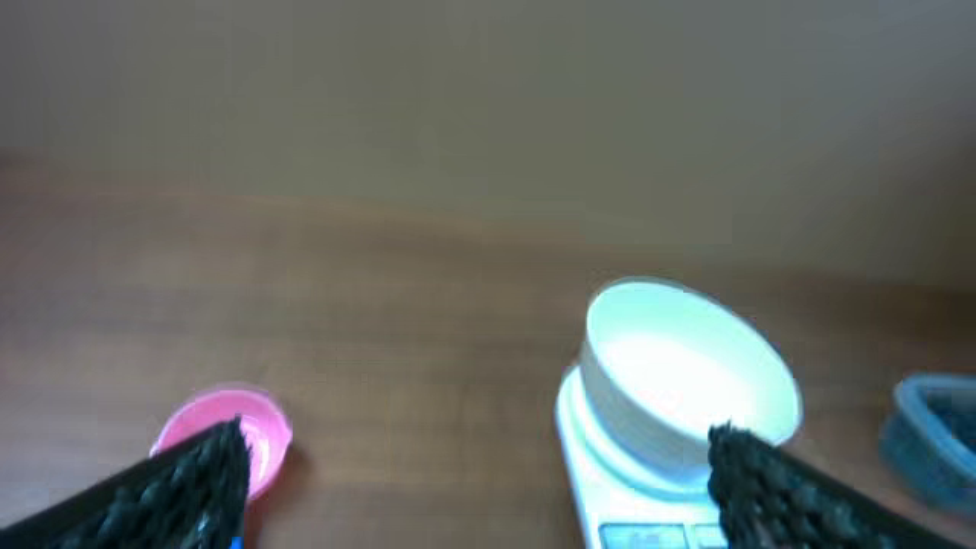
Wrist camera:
> What is the two-direction offset between the gripper axis and the scale at (638,470)?
1: left: 11 cm, down: 21 cm
2: left: 11 cm, up: 21 cm
3: right: 11 cm, down: 21 cm
4: right: 11 cm, up: 21 cm
3
> depth from camera for the scale at (638,470)
1: 78 cm
2: 36 cm
3: 171 cm
4: 16 cm
2
> Looking down from my wrist, is the pink scoop off to my left?
1: Yes
2: No
1
> Along the gripper's pointing direction, how far is the fingertip plane from the pink scoop?
1: 40 cm
2: 8 cm
3: 18 cm
3
